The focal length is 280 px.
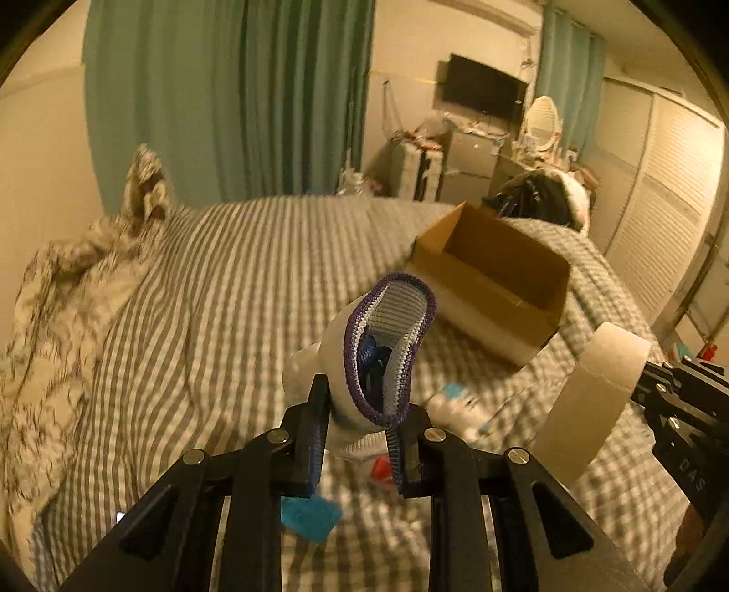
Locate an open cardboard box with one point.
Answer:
(497, 278)

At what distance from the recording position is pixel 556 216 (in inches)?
42.20

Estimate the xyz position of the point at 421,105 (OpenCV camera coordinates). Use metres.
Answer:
(0.513, -1.552, 1.650)

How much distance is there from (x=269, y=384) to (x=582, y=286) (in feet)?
2.243

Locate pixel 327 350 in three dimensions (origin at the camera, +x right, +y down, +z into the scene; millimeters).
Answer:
(-9, 14, 100)

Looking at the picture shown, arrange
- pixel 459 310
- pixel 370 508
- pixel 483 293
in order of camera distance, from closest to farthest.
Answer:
pixel 370 508 → pixel 483 293 → pixel 459 310

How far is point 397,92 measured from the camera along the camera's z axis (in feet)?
5.216

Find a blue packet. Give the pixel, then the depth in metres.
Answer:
(310,517), 0.179 metres

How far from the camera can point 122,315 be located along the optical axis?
0.319 meters

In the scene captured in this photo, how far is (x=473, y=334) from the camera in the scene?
0.355 metres

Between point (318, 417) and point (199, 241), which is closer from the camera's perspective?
point (318, 417)

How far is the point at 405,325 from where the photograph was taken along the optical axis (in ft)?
0.336

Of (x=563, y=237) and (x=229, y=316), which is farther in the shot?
(x=563, y=237)

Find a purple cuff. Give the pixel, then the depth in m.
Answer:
(378, 346), 0.101 m

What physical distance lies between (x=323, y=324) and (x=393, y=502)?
0.242 metres

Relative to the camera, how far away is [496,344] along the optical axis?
33.6 centimetres

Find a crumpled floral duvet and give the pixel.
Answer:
(59,310)

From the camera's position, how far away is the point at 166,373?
0.929ft

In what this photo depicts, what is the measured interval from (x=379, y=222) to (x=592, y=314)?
502mm

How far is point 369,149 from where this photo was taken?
191.4 cm

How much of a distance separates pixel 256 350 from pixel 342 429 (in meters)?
0.263
